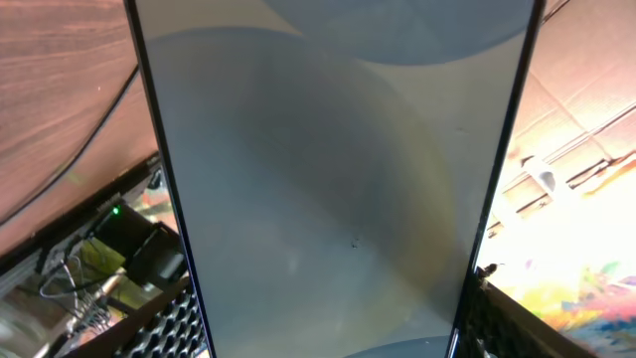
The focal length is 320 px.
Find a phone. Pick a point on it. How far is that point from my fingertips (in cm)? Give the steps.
Where the fingertips would meet: pixel (315, 294), depth ≈ 9.5 cm
Phone: pixel (328, 179), depth ≈ 7.3 cm
Forward = object depth - fingertip depth = 7.3 - 9.5 = -2.2 cm
Right of the fingertips ≈ 0.3 cm
Down from the fingertips ≈ -3.4 cm
Total distance = √(forward² + right² + down²) = √((-2.2)² + 0.3² + (-3.4)²) = 4.1 cm
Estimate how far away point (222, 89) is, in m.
0.065
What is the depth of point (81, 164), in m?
0.365
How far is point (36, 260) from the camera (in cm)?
39.1
